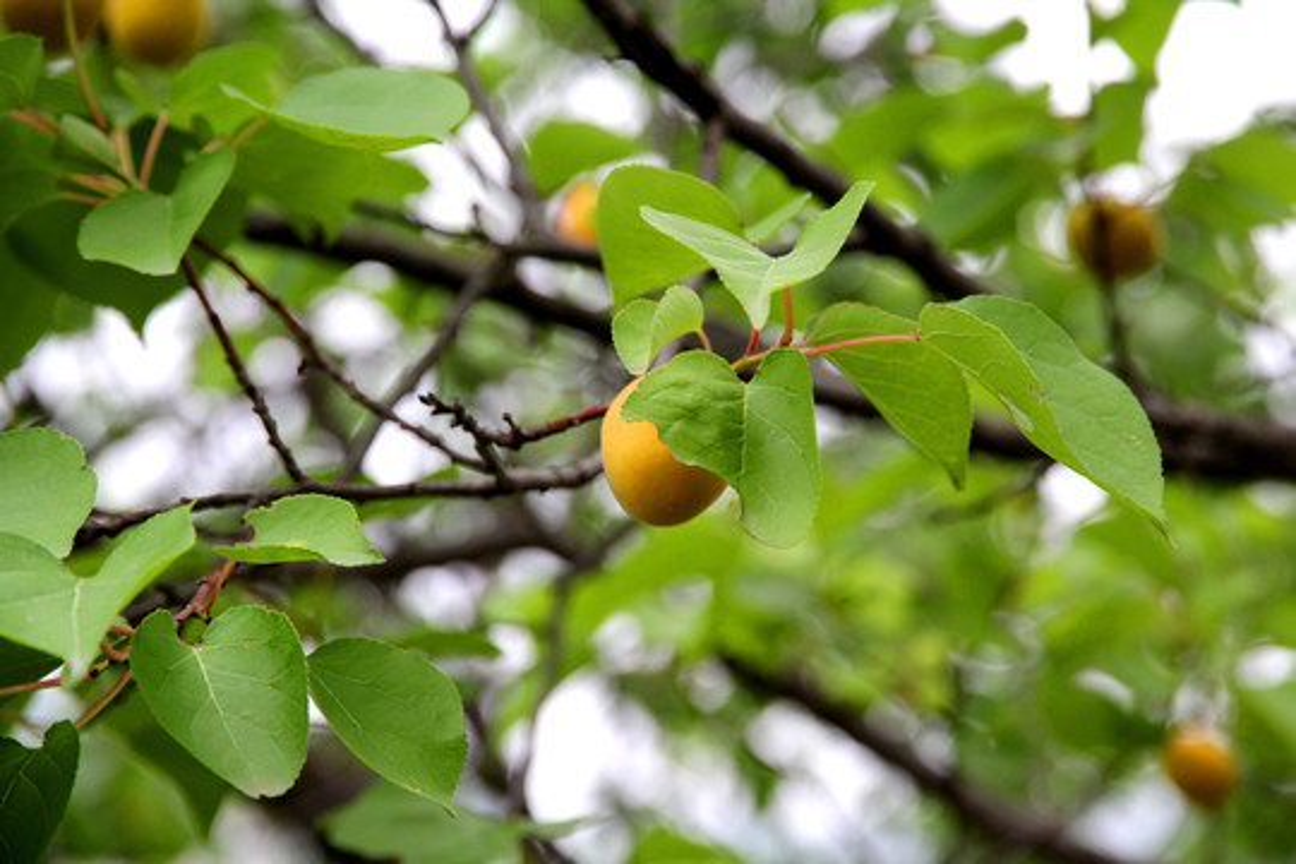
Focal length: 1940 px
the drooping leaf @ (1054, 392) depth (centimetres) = 49.6
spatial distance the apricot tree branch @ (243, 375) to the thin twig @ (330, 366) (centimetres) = 3.0
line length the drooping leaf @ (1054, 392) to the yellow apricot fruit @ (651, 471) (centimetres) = 10.5
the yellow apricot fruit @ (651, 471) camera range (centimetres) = 50.0
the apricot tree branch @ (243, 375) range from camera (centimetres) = 60.0
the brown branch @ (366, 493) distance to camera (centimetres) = 54.9
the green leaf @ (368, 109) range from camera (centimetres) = 54.1
